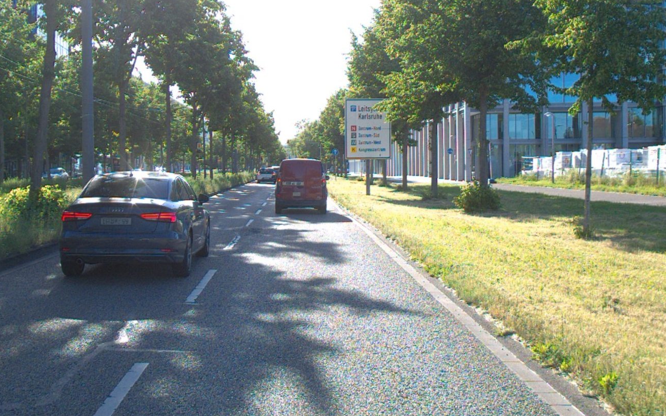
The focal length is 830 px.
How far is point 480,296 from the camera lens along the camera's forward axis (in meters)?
9.14

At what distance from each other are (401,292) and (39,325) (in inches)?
168

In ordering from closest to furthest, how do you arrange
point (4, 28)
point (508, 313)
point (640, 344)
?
point (640, 344) → point (508, 313) → point (4, 28)

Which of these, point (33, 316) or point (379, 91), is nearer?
point (33, 316)

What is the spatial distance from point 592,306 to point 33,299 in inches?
239

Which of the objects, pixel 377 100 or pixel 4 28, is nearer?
pixel 377 100

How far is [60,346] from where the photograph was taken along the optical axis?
6.97 m

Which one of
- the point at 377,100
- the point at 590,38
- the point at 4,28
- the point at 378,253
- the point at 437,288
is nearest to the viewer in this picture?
the point at 437,288

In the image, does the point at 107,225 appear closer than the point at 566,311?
No

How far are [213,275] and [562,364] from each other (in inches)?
239

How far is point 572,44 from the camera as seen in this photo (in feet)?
61.2

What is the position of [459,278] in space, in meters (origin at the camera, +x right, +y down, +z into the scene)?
(1.56, 0.82, 10.31)

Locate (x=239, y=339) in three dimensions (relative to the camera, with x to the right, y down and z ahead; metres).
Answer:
(-0.83, 1.12, 7.40)

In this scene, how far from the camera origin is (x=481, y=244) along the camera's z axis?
15.1 metres

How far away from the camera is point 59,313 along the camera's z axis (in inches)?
333

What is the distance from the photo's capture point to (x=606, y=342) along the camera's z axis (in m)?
6.69

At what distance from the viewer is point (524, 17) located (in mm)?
25714

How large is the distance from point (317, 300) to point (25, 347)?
3.45 m

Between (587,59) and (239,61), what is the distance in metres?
31.9

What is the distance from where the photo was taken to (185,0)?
86.9ft

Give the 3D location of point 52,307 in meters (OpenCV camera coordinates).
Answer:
(-3.02, 1.02, 8.88)

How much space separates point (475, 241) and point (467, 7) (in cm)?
1327

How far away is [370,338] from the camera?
24.6 feet
